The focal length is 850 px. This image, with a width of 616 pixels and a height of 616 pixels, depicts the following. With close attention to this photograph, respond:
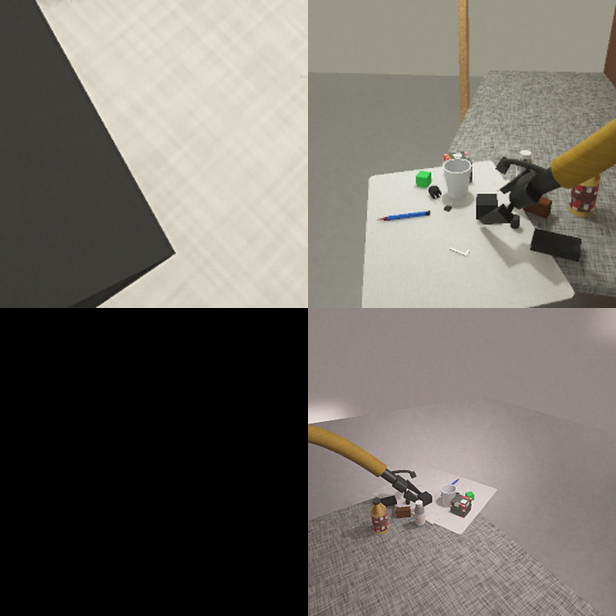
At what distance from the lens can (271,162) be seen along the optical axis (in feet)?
0.60

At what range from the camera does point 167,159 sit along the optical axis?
0.17 m

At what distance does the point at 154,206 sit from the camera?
170mm

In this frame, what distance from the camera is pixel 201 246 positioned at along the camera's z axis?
0.561 feet
